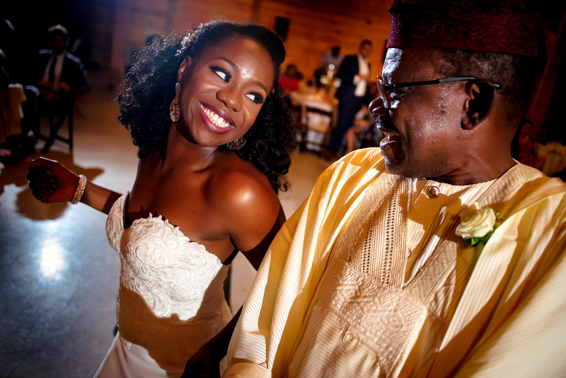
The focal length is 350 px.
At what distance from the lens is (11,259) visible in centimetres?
311

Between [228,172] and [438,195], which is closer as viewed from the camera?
[438,195]

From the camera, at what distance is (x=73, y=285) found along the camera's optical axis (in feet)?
9.78

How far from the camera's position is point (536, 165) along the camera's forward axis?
5941 millimetres

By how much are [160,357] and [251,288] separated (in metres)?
0.72

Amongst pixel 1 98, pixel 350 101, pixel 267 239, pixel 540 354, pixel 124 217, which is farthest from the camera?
pixel 350 101

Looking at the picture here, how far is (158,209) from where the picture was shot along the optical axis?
1614mm

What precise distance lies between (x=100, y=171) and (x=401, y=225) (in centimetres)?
533

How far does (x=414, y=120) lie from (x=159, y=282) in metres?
1.22

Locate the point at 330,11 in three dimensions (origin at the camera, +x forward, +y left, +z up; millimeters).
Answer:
(12023, -1625, 6074)

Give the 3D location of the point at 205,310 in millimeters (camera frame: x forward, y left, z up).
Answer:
(1664, 367, -577)

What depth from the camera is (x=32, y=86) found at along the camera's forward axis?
5723 millimetres

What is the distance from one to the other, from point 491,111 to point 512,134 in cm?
14

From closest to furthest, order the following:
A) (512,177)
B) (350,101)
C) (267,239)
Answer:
(512,177)
(267,239)
(350,101)

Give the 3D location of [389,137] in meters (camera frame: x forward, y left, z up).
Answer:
(1.05, -0.32, 0.15)

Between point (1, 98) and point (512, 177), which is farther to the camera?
point (1, 98)

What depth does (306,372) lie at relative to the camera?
103cm

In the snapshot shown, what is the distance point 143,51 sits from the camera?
196 cm

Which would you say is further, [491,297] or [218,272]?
[218,272]

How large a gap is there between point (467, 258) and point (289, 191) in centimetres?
500

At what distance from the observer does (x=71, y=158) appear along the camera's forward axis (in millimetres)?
5691

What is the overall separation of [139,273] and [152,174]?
51cm

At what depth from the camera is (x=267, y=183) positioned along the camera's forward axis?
154cm
